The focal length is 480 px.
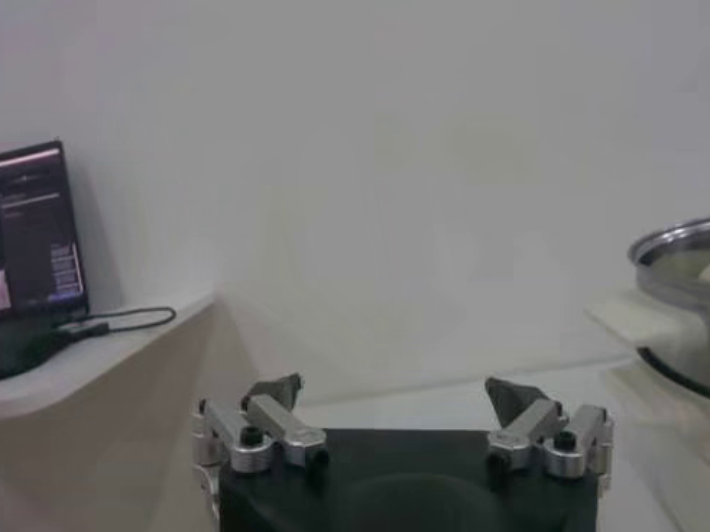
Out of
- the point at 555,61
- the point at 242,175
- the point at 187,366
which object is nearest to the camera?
the point at 555,61

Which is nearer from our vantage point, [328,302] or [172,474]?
[328,302]

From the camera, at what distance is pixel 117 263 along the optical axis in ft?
2.431

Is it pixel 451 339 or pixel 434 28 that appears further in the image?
pixel 451 339

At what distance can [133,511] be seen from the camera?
32.46 inches

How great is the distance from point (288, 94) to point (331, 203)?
0.524 feet

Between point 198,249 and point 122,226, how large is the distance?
0.124m

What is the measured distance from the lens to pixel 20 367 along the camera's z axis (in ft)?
1.511

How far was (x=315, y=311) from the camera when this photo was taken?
70.5 centimetres

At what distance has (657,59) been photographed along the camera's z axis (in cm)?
58.0

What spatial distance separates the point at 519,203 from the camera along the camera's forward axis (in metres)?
0.636

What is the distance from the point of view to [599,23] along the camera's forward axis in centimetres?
58.4

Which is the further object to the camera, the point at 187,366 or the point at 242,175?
the point at 187,366

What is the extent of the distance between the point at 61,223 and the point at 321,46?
44.9cm

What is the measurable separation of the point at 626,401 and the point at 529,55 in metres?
0.461

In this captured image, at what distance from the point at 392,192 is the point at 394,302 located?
15.6 centimetres

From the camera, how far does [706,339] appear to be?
0.269 m

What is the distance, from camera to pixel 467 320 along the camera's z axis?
0.671 meters

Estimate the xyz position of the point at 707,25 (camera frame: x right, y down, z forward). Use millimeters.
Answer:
(436, -297, 563)

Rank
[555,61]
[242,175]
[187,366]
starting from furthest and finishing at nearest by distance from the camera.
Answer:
1. [187,366]
2. [242,175]
3. [555,61]

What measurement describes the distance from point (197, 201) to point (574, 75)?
21.52 inches

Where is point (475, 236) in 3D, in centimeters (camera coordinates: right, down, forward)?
(16.7, -4.1, 65.3)

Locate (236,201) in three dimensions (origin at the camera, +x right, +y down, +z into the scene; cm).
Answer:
(-17.1, -9.3, 69.8)
